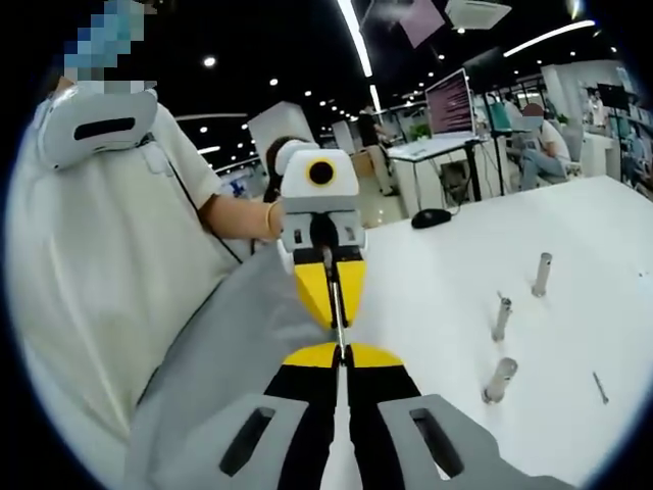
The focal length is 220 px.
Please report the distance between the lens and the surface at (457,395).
16.1 cm
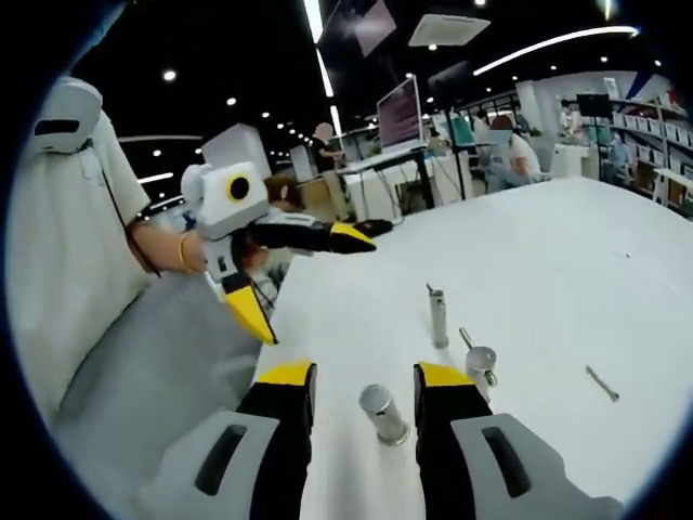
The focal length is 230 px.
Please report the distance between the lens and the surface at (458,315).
23.8 cm
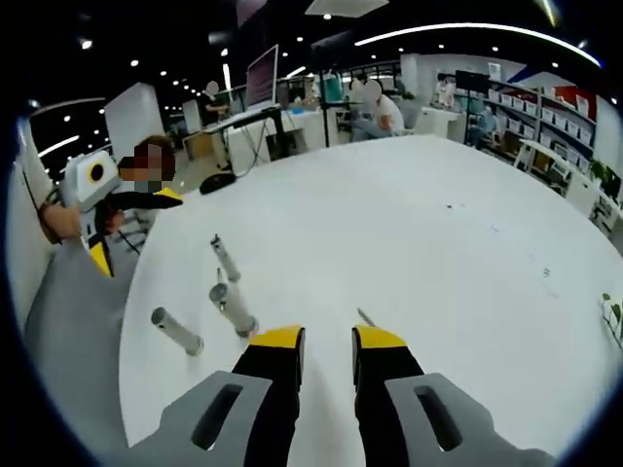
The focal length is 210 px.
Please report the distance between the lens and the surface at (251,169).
58.3 cm
